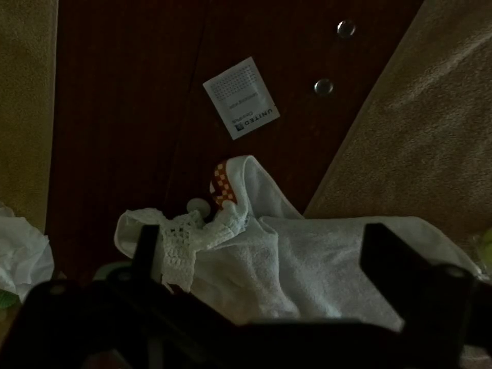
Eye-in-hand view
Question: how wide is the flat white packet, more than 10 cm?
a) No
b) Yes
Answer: a

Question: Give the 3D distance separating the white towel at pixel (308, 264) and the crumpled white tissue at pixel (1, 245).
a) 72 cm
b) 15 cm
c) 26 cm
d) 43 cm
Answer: d

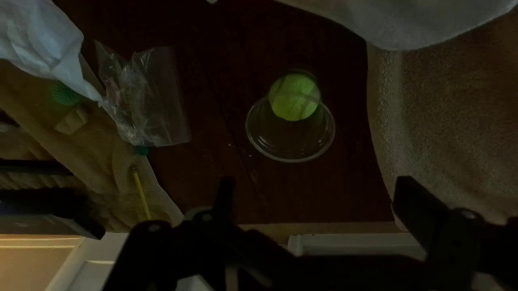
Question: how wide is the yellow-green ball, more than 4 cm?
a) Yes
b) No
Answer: a

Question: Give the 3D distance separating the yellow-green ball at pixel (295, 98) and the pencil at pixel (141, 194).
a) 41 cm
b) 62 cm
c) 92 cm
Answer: a

